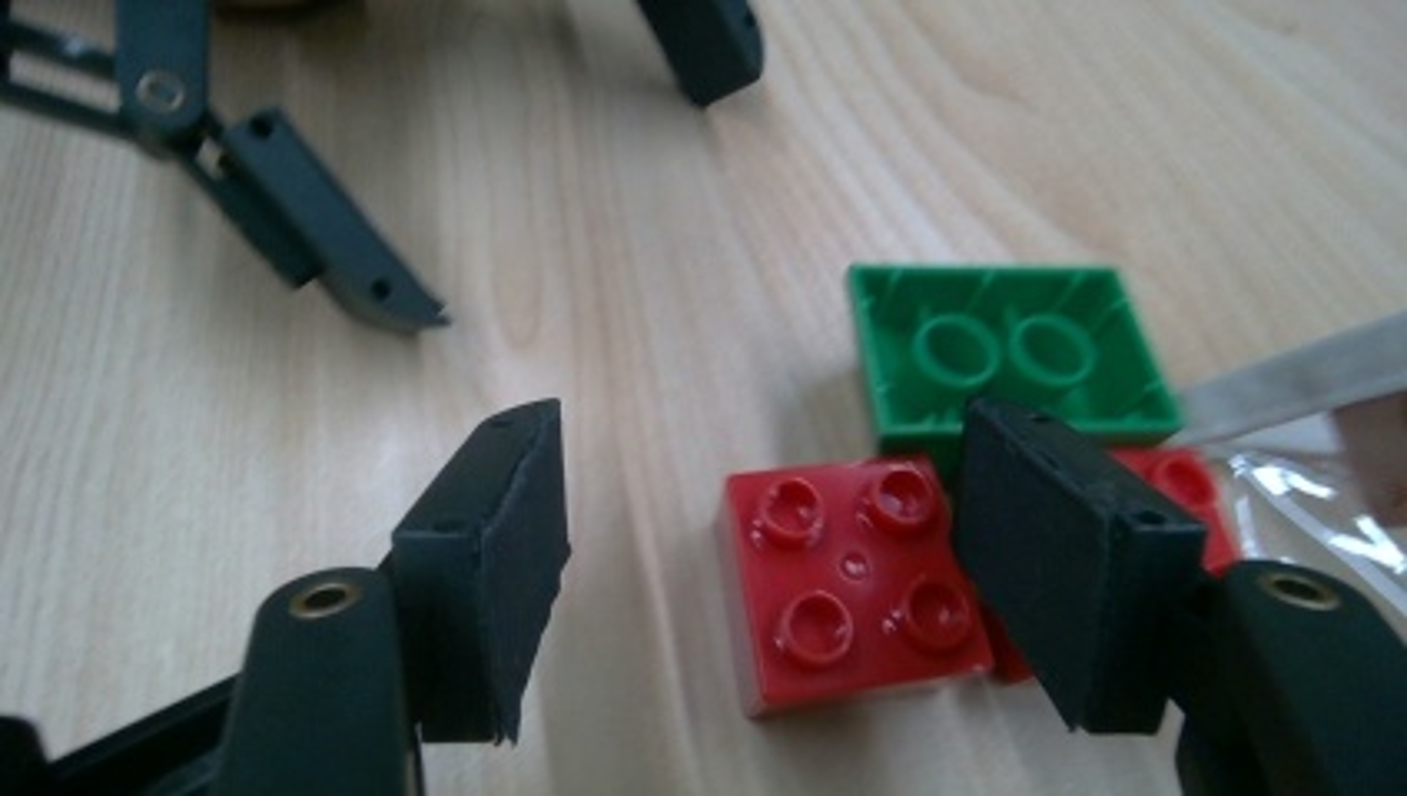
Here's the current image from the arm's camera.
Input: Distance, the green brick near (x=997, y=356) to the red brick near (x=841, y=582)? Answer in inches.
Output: ~1.5in
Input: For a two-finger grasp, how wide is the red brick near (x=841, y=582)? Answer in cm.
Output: Around 2.9cm, I'd say.
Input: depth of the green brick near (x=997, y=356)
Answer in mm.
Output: It's 97mm away.
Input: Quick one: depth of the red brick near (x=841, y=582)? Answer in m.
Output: I'd say 0.099m.
